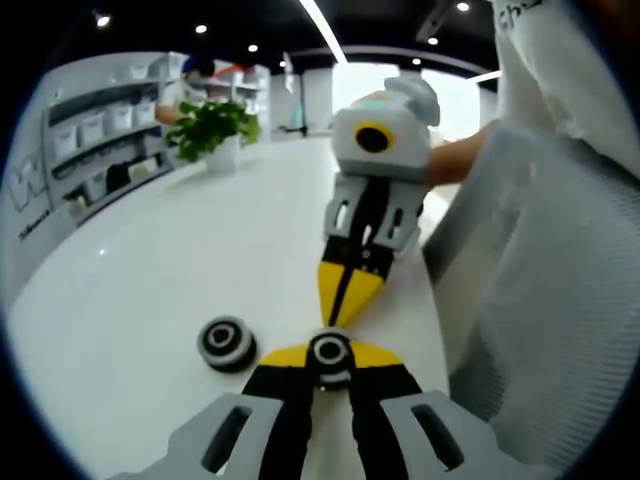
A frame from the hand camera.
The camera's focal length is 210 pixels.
[request] Give me the range from the camera to the spot at pixel 414,302. Answer in cm.
[reply] 17.3 centimeters
[request] i need the depth for the spot at pixel 320,424
Answer in cm.
[reply] 9.3 centimeters
[request] Work out how far the spot at pixel 291,216 is from the camera's viewpoint. Answer in cm.
[reply] 32.6 centimeters
[request] Please report the distance between the lens and the spot at pixel 301,335. Answer in cm.
[reply] 15.1 centimeters
[request] The spot at pixel 306,225: less than 40 centimeters from camera? (yes/no)
[reply] yes
[request] Depth reading at the spot at pixel 269,365 (cm)?
[reply] 8.6 centimeters
